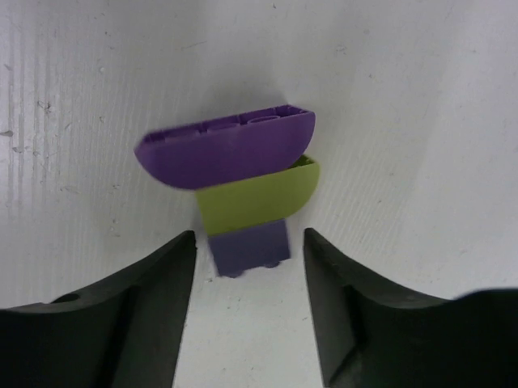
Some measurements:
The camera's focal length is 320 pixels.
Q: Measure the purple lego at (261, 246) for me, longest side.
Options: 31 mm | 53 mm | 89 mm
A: 31 mm
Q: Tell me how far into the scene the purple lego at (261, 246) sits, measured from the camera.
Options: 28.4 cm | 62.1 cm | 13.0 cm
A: 13.0 cm
